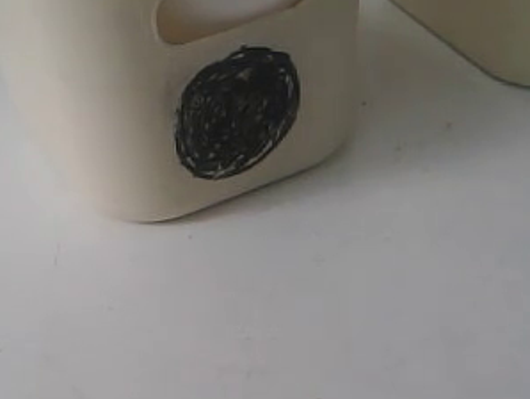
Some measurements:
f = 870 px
What depth would a depth sensor at the camera report for the black scribbled circle at (237, 109)? 43.0 centimeters.
Determine whether the black scribbled circle at (237, 109) is narrower than 9 centimeters. Yes.
Guess how far the circle bin at (166, 118) is from the lens. 41.8 centimeters.
